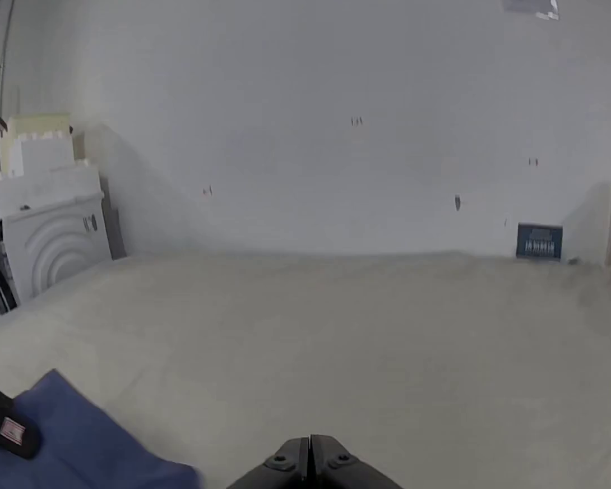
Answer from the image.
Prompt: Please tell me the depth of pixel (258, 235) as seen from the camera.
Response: The depth is 129 cm.

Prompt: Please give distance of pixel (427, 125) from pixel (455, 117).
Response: It comes to 10 cm.

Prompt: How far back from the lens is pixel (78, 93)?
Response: Looks like 151 cm.

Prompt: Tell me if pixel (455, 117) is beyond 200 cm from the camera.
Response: nope

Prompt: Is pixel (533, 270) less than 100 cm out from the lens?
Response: yep

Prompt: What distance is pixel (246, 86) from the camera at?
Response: The depth is 118 cm.

